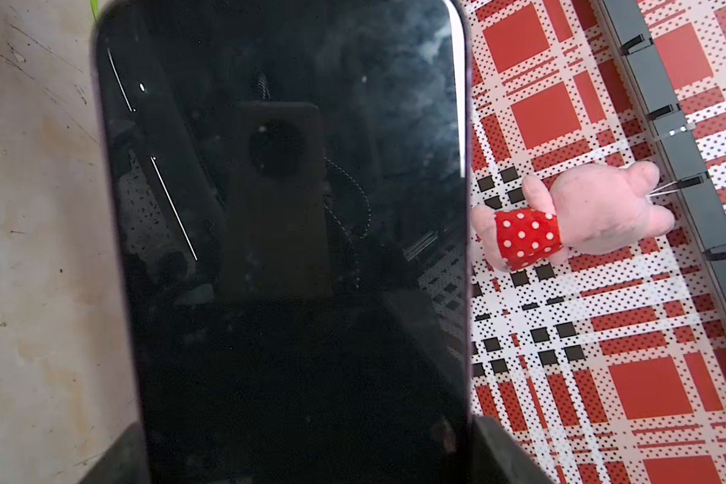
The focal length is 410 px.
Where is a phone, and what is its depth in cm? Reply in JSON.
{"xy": [285, 94], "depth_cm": 8.1}
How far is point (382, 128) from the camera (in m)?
0.082
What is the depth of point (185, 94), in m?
0.080
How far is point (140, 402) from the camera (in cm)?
8.8
